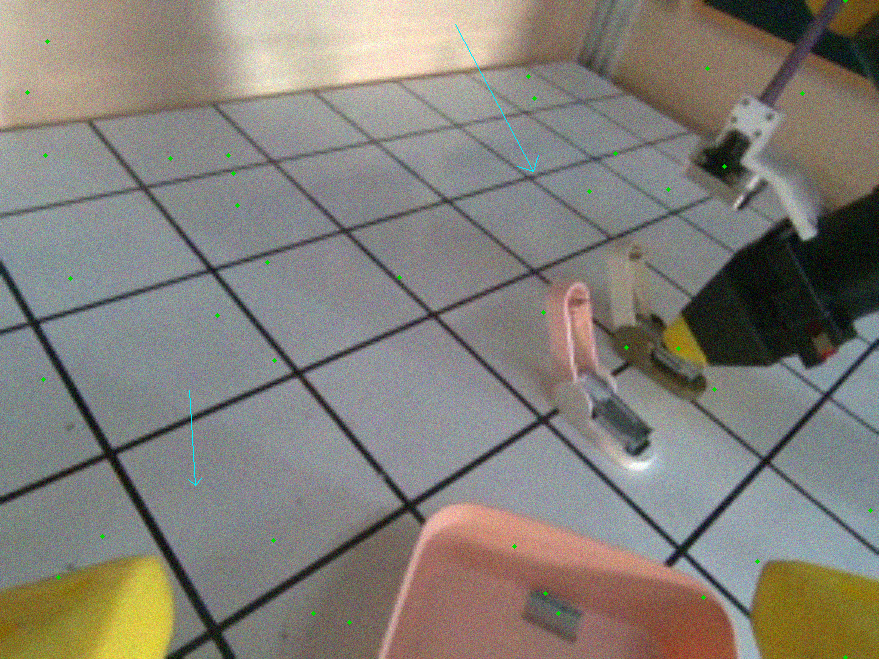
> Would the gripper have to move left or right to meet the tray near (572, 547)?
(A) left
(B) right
B
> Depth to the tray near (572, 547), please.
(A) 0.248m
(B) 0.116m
A
